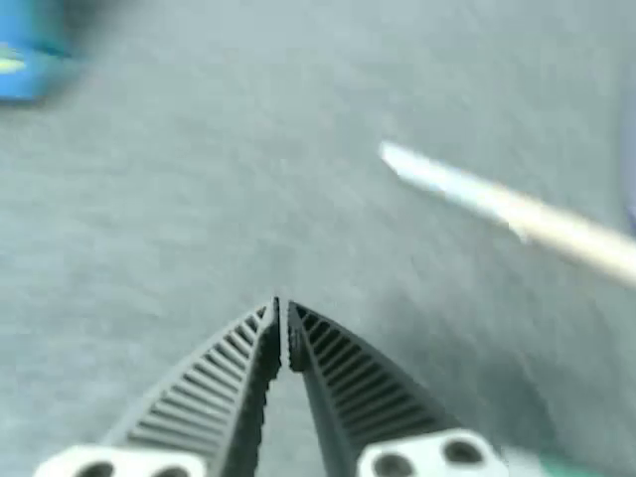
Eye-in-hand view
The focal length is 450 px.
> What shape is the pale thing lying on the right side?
It's long, thin and straight.
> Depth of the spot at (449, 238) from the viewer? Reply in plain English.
About 9 inches.
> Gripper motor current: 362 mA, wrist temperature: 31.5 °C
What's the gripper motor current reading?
The gripper motor current is 362 mA.
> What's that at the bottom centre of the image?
the gripper's fingers
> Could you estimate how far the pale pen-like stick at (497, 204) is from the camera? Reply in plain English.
The depth is 9 inches.
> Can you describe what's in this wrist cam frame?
A blurry view of a grey surface with a pale pen-like stick on the right, a blue object at the upper left corner, and dark ribbed gripper fingers at the bottom.
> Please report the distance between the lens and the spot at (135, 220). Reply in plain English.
10 inches, roughly.
